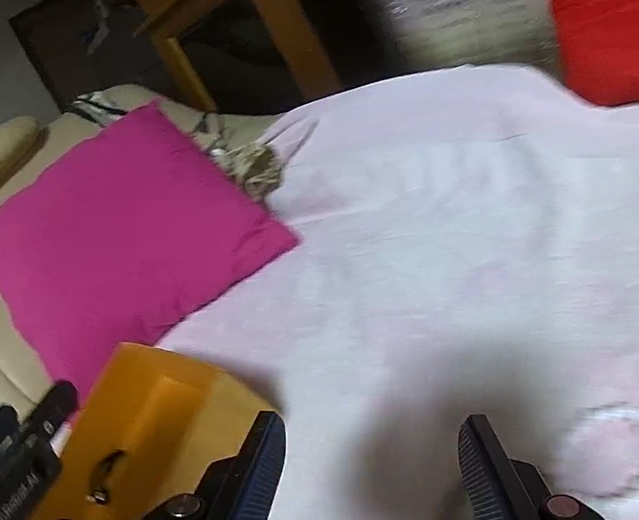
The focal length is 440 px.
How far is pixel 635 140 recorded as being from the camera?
372 millimetres

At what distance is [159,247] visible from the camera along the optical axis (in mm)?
527

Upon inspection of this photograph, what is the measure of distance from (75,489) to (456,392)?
1.233 ft

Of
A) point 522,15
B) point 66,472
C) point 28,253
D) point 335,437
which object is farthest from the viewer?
point 522,15

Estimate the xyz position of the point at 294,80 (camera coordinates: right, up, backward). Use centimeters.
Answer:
(-6.2, 39.9, -91.8)

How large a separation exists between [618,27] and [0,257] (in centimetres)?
100.4

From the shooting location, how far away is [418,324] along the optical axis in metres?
0.321

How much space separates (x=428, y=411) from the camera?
0.845ft

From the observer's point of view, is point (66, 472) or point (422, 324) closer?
point (422, 324)

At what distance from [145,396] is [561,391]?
0.390 m

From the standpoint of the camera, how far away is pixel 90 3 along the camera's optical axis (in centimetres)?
371.1

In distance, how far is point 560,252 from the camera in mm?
302

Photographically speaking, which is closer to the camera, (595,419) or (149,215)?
(595,419)

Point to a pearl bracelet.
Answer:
(620, 461)

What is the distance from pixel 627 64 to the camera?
0.502 metres

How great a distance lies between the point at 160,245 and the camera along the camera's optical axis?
1.730ft

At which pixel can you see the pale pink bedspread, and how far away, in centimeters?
[503,247], 34.3 centimeters

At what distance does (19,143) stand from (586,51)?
105.5 cm

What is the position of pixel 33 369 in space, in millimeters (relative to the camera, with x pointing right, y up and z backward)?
(-437, -148, -545)
